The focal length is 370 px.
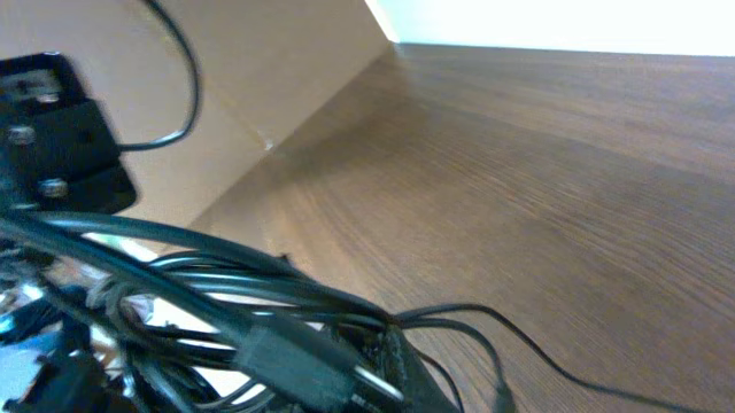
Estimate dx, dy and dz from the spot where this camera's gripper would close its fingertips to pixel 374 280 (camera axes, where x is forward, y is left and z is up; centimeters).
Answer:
(35.0, -1.3, -5.3)

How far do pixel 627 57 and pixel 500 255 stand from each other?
1.000ft

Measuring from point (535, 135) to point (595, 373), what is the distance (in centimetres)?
28.3

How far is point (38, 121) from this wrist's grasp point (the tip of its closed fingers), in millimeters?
156

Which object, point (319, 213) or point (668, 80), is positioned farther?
point (319, 213)

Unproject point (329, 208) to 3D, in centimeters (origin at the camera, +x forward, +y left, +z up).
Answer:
(61.1, 5.8, -0.3)

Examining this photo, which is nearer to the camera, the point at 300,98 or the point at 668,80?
the point at 668,80

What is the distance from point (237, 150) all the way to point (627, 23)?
2.560ft

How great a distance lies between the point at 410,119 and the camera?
0.650 m

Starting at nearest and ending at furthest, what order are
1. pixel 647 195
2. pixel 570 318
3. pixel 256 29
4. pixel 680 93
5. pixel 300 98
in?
pixel 570 318 < pixel 647 195 < pixel 680 93 < pixel 256 29 < pixel 300 98

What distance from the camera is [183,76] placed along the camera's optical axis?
801mm

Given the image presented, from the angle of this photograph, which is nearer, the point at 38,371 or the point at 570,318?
the point at 570,318

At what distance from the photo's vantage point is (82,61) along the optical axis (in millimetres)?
725

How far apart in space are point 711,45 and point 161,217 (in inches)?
39.52

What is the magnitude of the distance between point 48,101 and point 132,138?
0.763 meters

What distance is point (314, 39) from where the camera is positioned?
0.880 m

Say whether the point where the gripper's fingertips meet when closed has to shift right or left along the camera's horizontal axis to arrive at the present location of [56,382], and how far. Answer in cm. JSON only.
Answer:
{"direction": "left", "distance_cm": 31.6}

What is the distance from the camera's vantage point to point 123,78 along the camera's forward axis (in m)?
0.761

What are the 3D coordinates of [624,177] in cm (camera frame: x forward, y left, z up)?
(34.9, -24.5, 2.8)

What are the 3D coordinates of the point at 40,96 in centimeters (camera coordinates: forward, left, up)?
(14.8, 13.0, 4.4)

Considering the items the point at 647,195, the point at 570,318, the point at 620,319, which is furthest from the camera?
the point at 647,195

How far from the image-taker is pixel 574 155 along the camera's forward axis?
0.398 m

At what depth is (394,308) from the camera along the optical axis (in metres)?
0.400

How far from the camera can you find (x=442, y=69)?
712 mm

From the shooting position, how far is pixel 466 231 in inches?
16.32

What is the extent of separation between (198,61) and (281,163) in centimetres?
28.1

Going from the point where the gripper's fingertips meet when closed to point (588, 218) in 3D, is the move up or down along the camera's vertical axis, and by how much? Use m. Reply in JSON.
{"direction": "up", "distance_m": 0.024}
